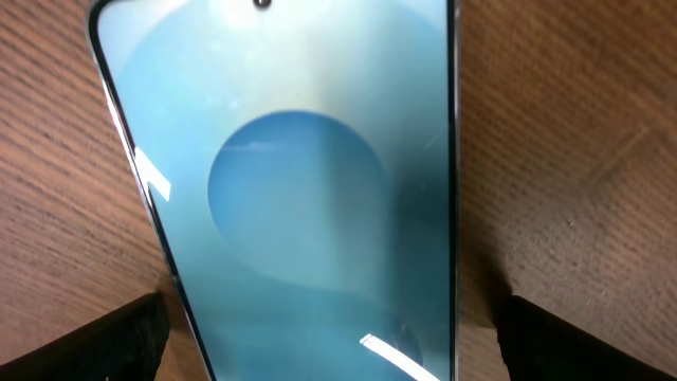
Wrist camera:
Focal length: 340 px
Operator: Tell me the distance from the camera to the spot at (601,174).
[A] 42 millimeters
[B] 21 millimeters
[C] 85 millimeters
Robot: C
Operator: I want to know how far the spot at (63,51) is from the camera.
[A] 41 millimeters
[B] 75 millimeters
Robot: B
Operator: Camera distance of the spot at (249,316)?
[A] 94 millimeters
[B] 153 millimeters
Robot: A
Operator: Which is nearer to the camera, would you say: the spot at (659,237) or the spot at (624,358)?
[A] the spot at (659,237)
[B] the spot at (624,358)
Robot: B
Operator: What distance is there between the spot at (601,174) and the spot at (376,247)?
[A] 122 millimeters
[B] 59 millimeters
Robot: B
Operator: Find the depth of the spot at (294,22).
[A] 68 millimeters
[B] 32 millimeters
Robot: A
